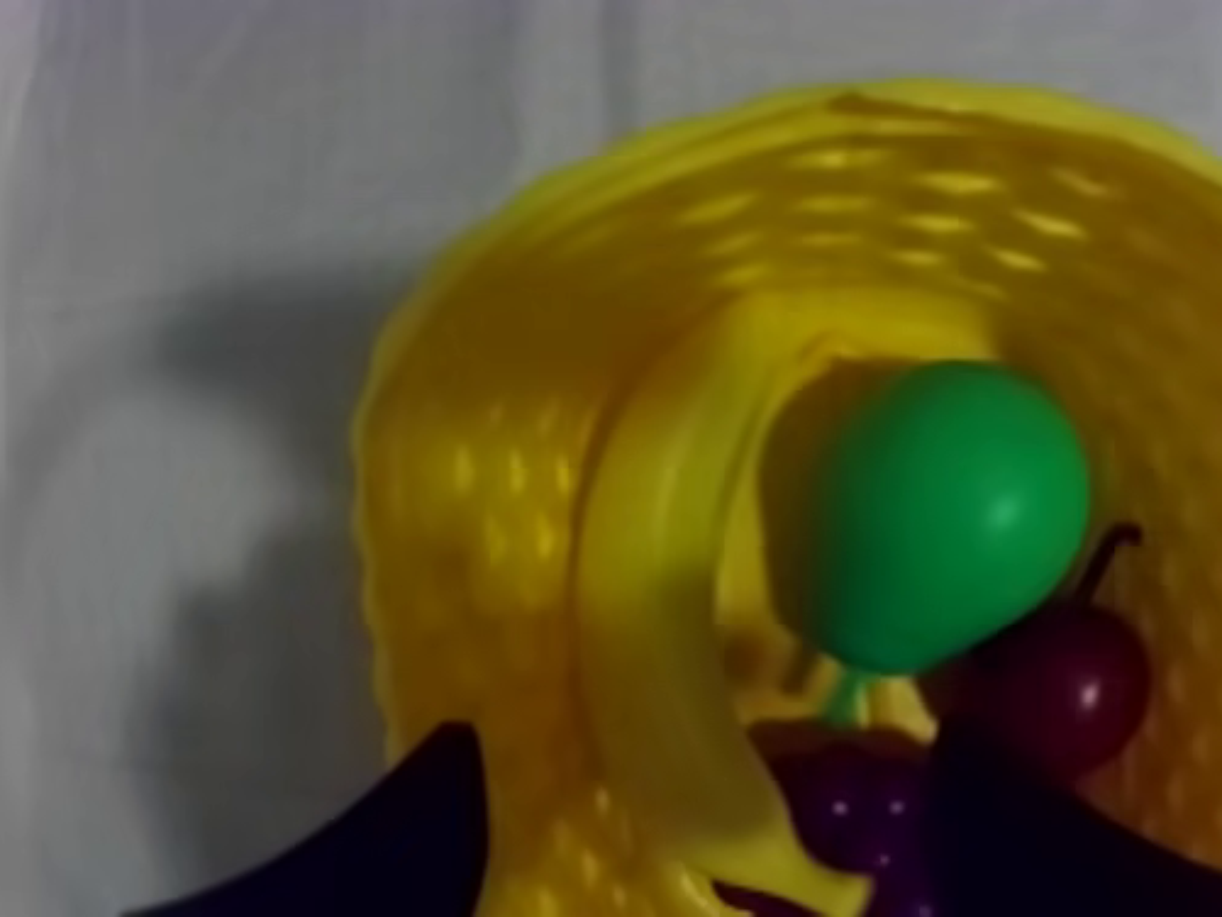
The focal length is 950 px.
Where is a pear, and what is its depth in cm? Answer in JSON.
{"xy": [942, 513], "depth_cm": 21.7}
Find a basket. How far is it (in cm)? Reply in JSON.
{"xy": [1184, 293], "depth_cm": 18.2}
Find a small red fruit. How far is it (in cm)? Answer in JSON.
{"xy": [1071, 688], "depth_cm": 22.2}
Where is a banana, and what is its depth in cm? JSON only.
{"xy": [650, 610], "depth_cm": 24.5}
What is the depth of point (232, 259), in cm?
29.4
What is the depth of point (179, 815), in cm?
30.0
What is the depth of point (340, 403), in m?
0.292
